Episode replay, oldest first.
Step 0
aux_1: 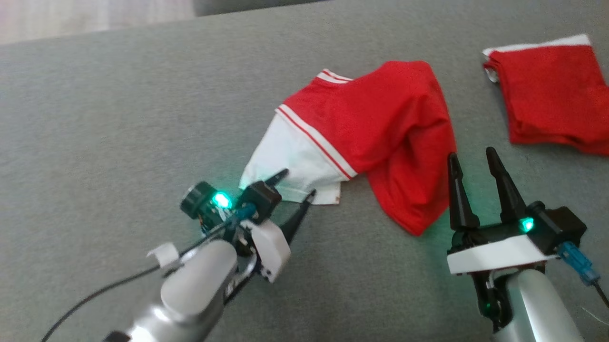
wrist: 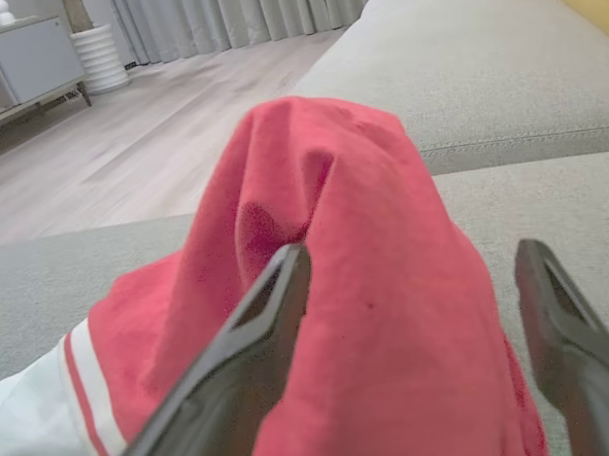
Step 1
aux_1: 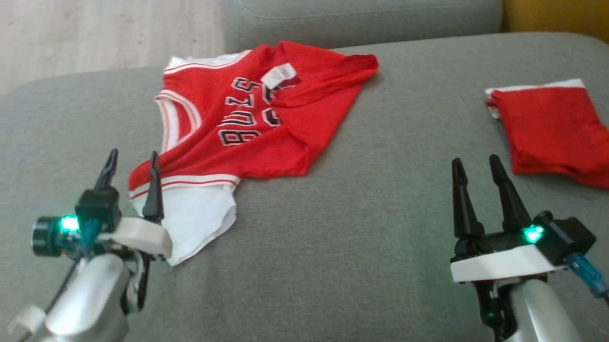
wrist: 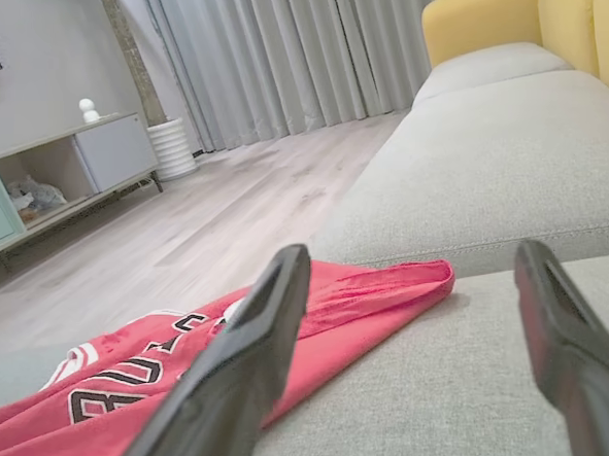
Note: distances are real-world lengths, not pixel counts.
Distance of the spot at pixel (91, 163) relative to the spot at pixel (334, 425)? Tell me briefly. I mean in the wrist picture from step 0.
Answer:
Roughly 2.07 m.
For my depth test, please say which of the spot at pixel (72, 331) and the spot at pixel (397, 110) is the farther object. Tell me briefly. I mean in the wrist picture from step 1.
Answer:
Farther: the spot at pixel (397, 110)
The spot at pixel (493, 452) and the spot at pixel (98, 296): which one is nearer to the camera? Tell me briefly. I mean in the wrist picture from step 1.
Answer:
The nearer one is the spot at pixel (493, 452).
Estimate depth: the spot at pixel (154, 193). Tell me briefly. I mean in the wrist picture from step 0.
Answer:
The depth is 1.61 m.
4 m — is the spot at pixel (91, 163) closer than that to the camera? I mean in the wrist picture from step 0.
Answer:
yes
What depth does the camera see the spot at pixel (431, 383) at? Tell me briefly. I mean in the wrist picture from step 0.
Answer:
Around 0.13 m.
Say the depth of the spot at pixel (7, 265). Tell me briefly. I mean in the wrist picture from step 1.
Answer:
The depth is 2.55 m.
